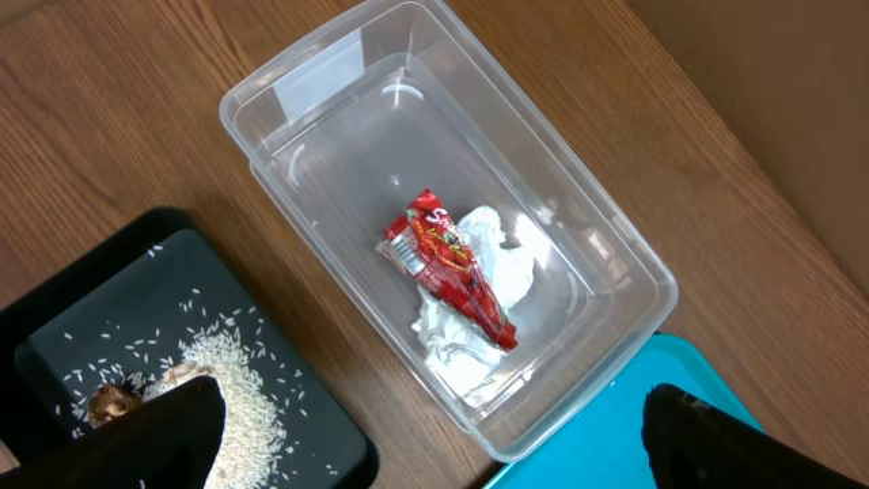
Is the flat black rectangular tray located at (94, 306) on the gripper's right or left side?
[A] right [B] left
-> B
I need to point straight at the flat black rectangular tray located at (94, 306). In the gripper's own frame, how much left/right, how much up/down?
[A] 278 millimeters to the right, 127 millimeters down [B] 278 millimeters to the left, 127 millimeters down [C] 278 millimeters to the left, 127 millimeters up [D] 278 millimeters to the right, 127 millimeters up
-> B
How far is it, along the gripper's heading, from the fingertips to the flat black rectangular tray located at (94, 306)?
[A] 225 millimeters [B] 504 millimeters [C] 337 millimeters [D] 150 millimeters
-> A
